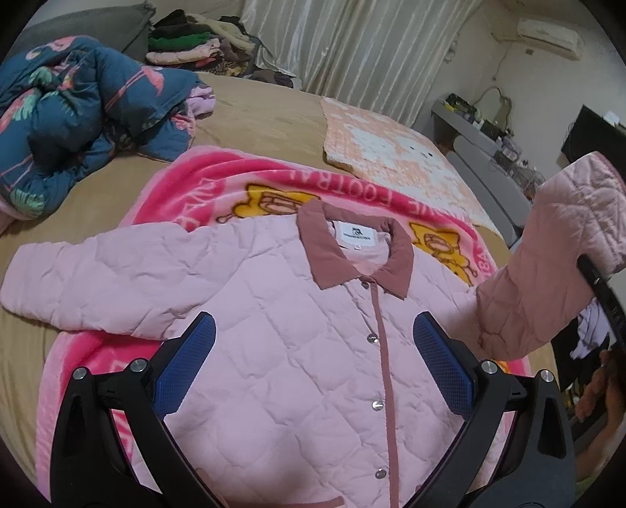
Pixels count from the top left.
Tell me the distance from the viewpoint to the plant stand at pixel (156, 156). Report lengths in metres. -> I can't spot any plant stand.
What distance separates the bright pink blanket at pixel (218, 183) from the camera (metres)? -> Somewhere near 0.462 m.
is there a peach checked cloth here -> yes
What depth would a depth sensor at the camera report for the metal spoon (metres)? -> I can't find the metal spoon in this picture.
For this image, determine the depth of the dusty-rose collar. Report lengths in metres. -> About 0.390 m from the camera.
Estimate the camera's range to the point at (156, 251). Report lengths in metres. -> Looks like 0.292 m.
